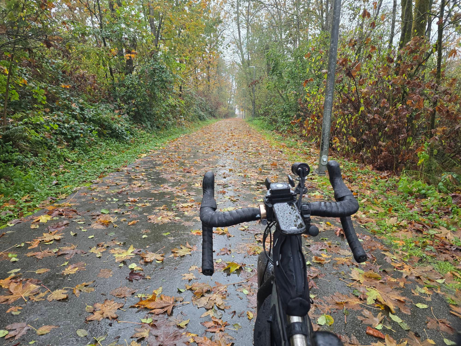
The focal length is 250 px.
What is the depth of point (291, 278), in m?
1.00
